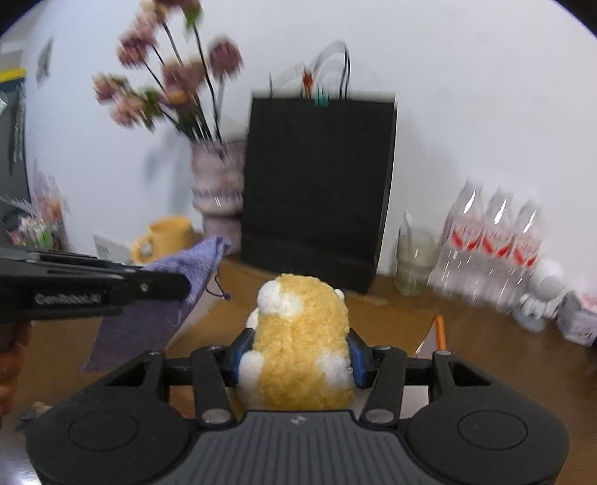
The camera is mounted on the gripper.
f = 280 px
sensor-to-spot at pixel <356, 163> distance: 0.388 metres.
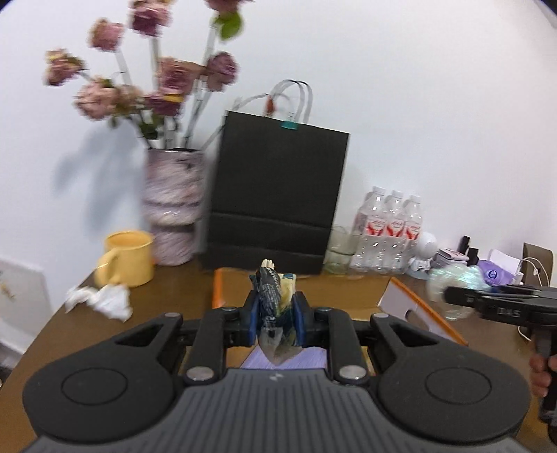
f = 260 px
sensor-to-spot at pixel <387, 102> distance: 0.583 metres.
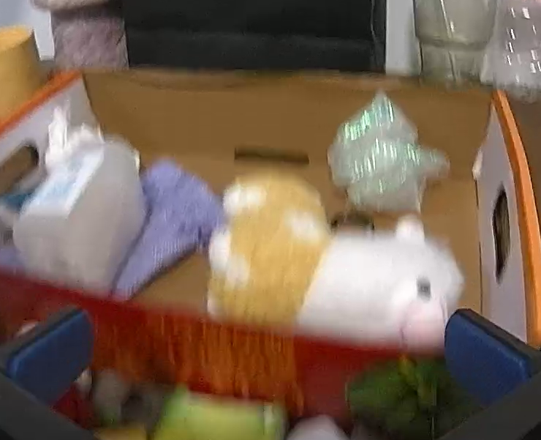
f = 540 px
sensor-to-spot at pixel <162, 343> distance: 0.213 metres.
